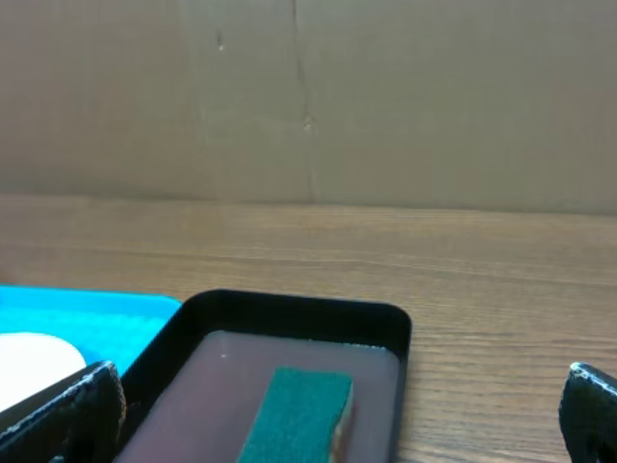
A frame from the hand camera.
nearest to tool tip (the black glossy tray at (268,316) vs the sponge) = sponge
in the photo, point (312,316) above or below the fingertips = above
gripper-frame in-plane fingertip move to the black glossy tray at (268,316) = left by 60 mm, down by 163 mm
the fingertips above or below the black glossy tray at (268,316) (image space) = below
